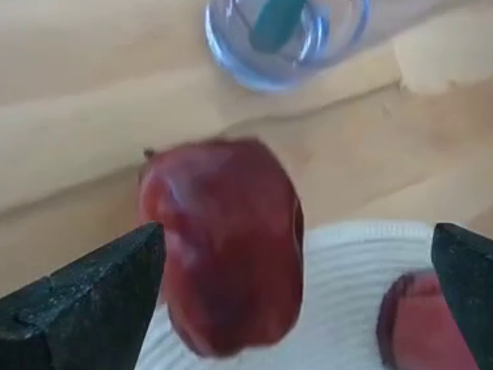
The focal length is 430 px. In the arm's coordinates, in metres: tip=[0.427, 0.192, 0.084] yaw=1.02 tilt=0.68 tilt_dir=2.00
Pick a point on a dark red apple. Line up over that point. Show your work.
Dark red apple: pixel (222, 248)
Where the gripper would land: (247, 244)
Error right in the image ≈ -0.009 m
Error up in the image ≈ -0.002 m
Image right, in the arm's axes = (cos(yaw), sin(yaw)) = (cos(1.02), sin(1.02)) = (0.523, 0.852)
Image up, in the arm's axes = (-sin(yaw), cos(yaw)) = (-0.852, 0.523)
Move = error right · image right + error up · image up = -0.009 · (0.523, 0.852) + (-0.002) · (-0.852, 0.523) = (-0.003, -0.009) m
New position = tip + move = (0.427, 0.192) + (-0.003, -0.009) = (0.424, 0.183) m
Distance to move = √((-0.003)² + (-0.009)²) = 0.009 m
Lined up before the move (within 0.02 m)? 0.009 < 0.02, so yes
